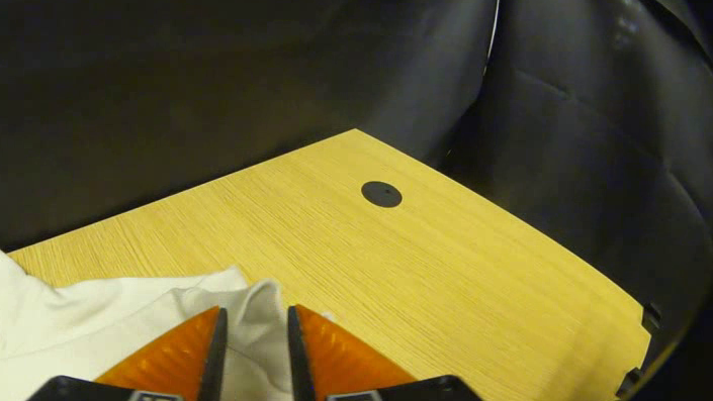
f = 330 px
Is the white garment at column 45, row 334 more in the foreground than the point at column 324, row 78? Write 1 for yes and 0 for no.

1

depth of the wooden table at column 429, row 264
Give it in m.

It's 0.312 m away.

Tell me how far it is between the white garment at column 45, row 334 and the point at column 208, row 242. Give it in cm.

The distance is about 16.9 cm.

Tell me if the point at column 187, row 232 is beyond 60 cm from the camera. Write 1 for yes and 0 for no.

0

